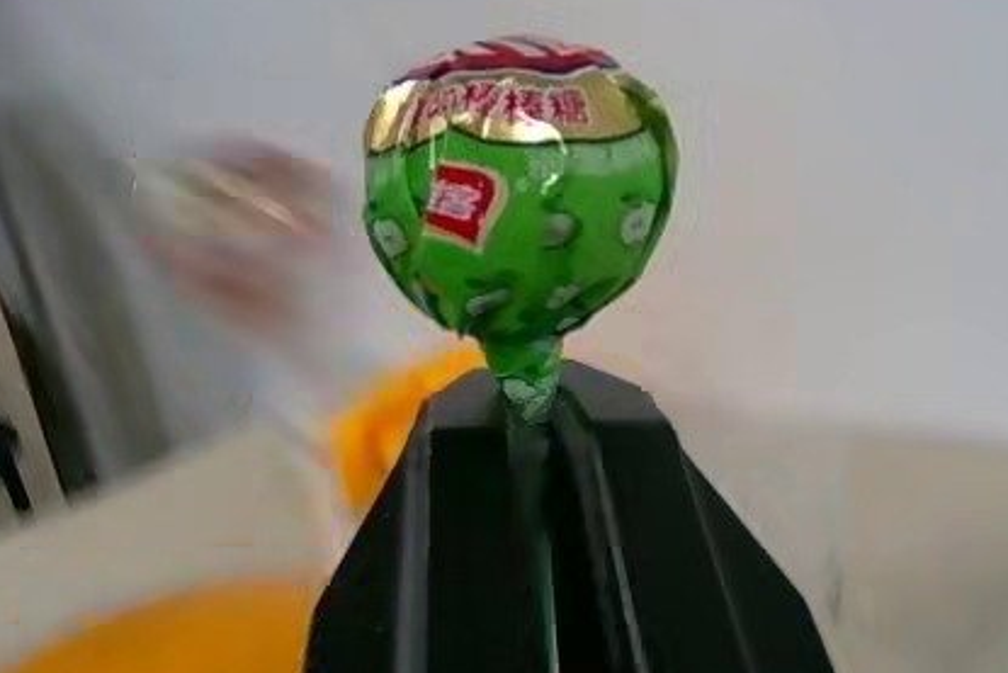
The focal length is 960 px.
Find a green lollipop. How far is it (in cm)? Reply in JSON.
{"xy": [518, 212], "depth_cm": 7.8}
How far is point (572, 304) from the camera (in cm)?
8.3
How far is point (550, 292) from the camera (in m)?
0.081
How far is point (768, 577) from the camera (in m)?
0.067
